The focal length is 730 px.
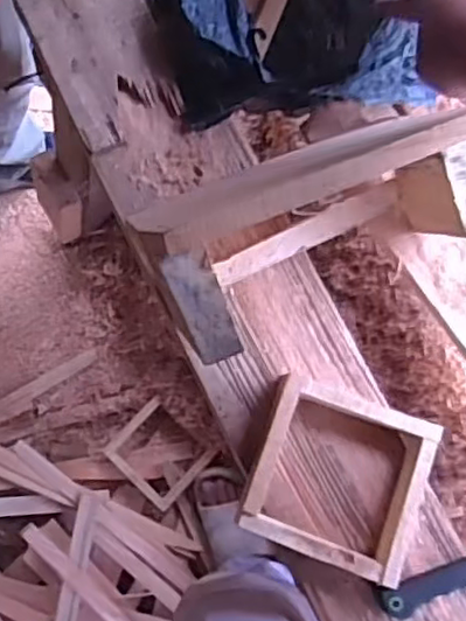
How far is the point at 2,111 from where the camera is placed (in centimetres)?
105.0

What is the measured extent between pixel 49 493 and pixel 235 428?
645mm

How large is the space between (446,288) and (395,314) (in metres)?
0.248

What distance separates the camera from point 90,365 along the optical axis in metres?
1.324

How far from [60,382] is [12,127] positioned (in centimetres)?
46.8

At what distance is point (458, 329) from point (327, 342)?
133 mm

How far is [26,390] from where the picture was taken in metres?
1.309

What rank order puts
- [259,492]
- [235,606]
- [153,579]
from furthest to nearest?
[153,579]
[235,606]
[259,492]

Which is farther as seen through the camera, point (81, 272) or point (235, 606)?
point (81, 272)

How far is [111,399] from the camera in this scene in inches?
52.37

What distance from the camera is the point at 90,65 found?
0.711 metres

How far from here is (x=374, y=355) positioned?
106.8 centimetres

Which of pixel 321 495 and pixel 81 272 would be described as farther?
pixel 81 272

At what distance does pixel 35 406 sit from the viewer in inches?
51.50

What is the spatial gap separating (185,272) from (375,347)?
565mm

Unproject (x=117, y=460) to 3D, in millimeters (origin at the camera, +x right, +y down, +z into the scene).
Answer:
(-204, 262, 1271)

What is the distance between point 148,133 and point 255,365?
256mm

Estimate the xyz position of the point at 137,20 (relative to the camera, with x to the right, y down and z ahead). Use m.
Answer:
(-0.097, -0.292, 0.723)

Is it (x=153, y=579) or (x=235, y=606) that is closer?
(x=235, y=606)

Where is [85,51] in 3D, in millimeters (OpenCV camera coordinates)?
(-147, -259, 712)

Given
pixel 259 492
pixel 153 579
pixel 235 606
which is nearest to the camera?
pixel 259 492

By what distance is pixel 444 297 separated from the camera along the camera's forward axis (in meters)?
0.772

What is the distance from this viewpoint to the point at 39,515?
1.246 m
